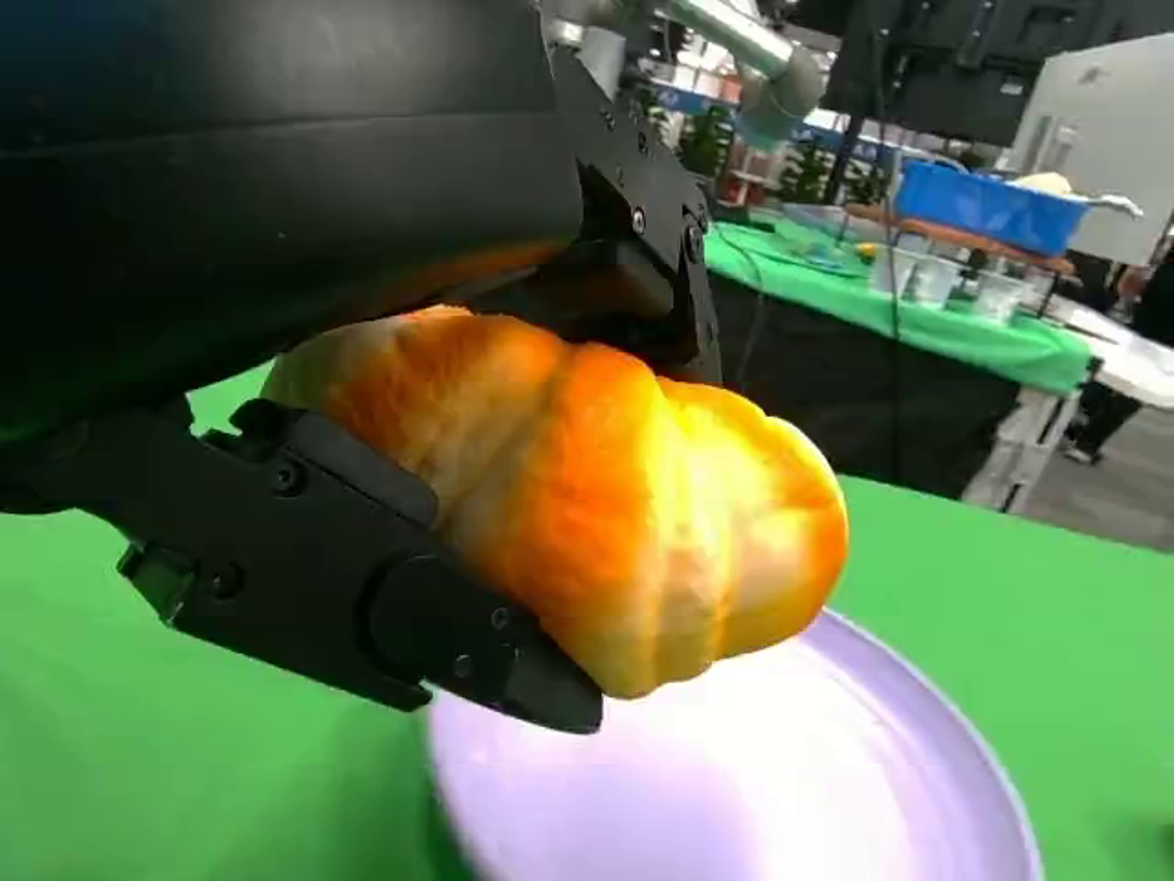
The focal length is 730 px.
- width of the blue tub?
a. 0.165 m b. 0.035 m c. 0.075 m
- c. 0.075 m
- Work out how long the blue tub is.
a. 0.067 m b. 0.127 m c. 0.240 m d. 0.035 m
- c. 0.240 m
- depth of the white panel
a. 2.762 m b. 1.296 m
- b. 1.296 m
